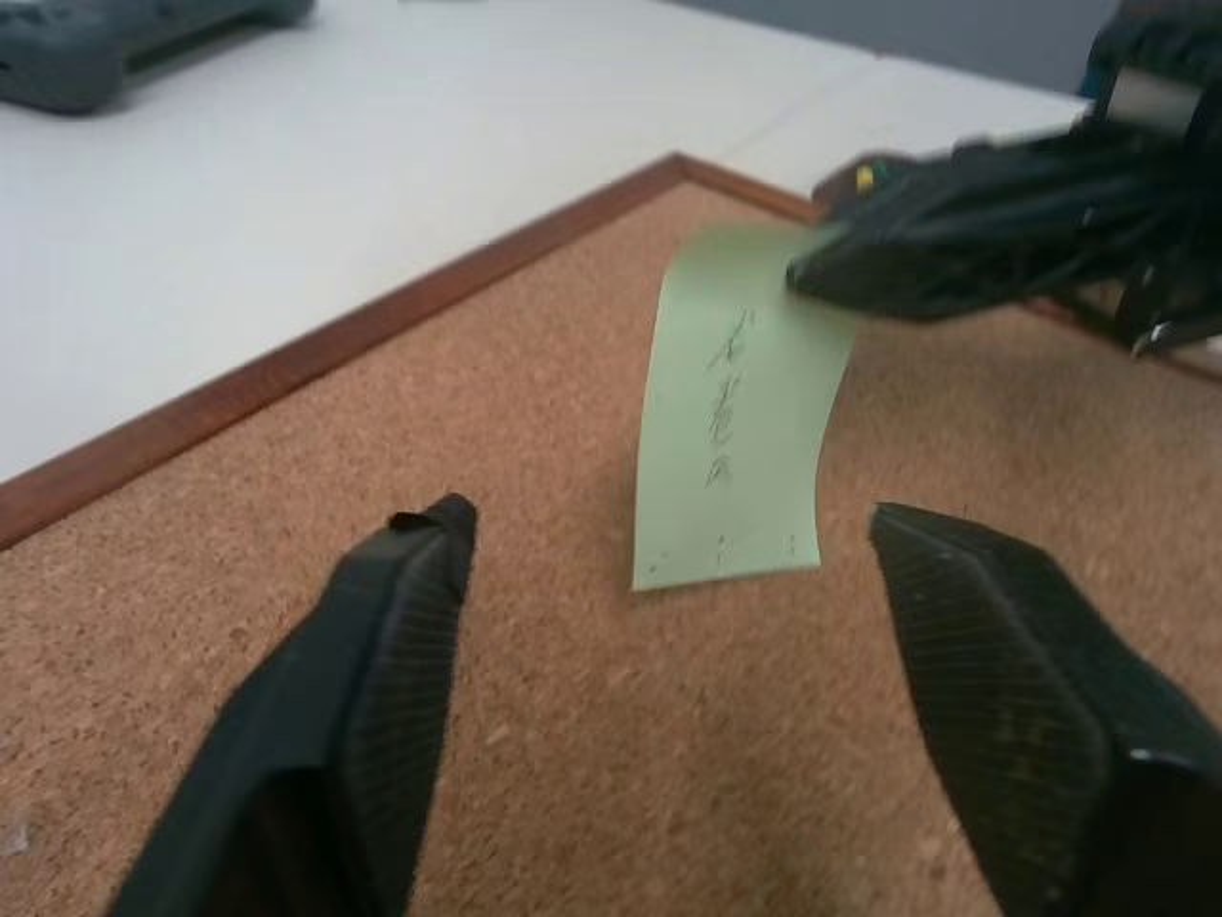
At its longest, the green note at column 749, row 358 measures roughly 75mm.
